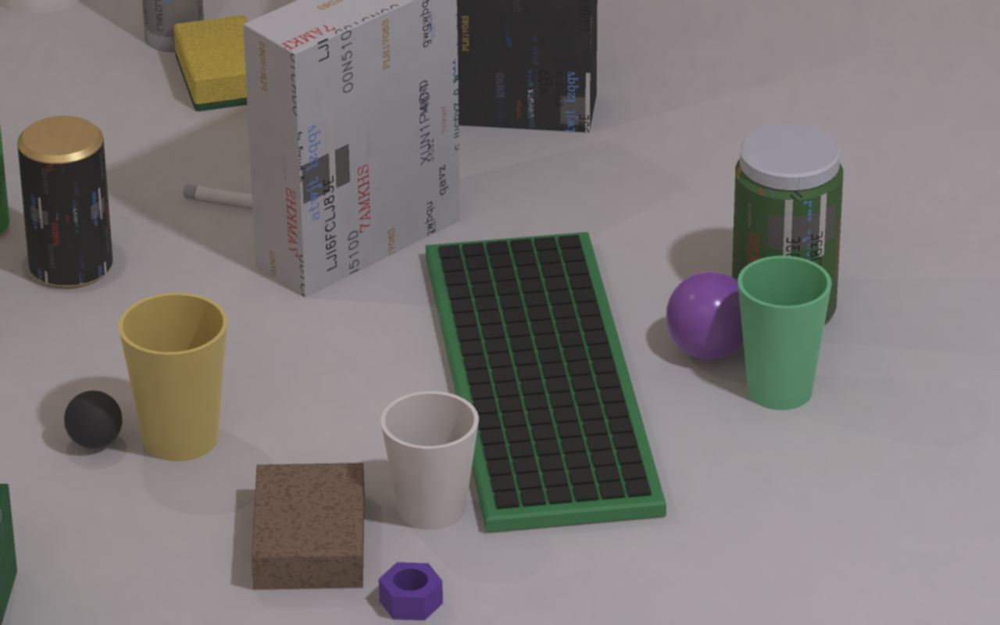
### What depth would a depth sensor at the camera report for point <517, 40>?
313 centimetres

### What depth would a depth sensor at the camera report for the sponge at <212, 62>?
321 centimetres

### What depth would a depth sensor at the camera report for the box at <308, 526>?
269 centimetres

